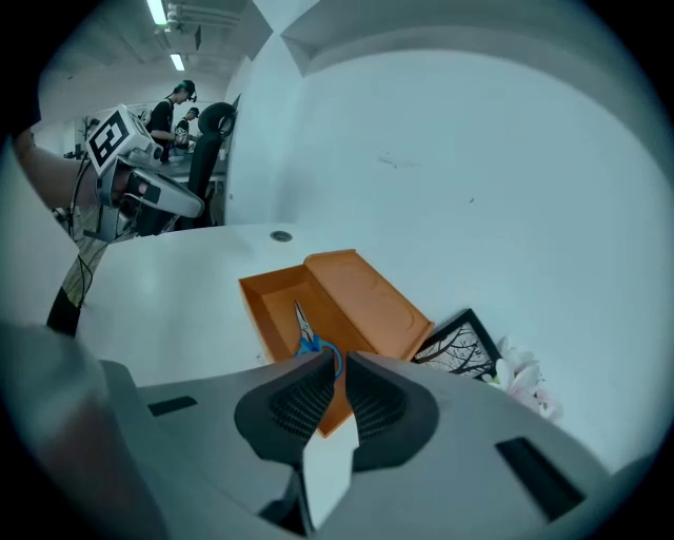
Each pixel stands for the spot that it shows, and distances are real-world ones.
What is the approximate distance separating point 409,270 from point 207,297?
0.394 m

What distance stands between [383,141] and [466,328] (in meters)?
0.396

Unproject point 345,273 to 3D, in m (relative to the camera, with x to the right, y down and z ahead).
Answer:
(0.016, 0.006, 0.323)

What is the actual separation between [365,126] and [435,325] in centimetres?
46.9

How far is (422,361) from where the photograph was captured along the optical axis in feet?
0.861

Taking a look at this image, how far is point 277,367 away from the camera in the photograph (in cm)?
7.8

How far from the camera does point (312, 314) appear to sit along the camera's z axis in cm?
29.6

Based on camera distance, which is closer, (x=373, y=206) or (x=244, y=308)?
(x=244, y=308)

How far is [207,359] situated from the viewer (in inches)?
6.97

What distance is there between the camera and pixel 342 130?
0.350 metres

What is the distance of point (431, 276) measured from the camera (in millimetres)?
271

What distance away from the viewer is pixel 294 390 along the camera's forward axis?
0.067 meters

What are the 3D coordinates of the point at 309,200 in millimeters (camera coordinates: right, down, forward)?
(-97, -235, 507)

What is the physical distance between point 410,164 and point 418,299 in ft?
0.867

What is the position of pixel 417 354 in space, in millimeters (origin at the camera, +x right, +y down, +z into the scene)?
(159, 168, 277)

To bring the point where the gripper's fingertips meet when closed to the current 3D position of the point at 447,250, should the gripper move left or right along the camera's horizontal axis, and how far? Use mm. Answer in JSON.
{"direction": "right", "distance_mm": 195}

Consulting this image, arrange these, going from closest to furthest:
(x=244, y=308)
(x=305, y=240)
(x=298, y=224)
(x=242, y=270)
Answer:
(x=244, y=308)
(x=242, y=270)
(x=305, y=240)
(x=298, y=224)

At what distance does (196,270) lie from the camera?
28.0 centimetres

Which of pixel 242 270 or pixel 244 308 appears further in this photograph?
pixel 242 270

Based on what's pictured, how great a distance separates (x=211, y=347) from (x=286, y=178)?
64.7cm

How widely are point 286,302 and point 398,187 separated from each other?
1.036 ft

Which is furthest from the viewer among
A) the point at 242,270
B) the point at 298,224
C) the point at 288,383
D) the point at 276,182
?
the point at 276,182

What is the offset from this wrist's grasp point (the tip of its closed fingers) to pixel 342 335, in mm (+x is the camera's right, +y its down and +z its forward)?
(16, 67, 173)

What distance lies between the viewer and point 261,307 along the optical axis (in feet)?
0.886

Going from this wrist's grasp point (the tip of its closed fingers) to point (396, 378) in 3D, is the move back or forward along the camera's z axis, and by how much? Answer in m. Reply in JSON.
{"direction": "back", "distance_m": 0.038}

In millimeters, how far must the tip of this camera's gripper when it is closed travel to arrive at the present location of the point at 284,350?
164

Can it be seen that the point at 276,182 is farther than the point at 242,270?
Yes
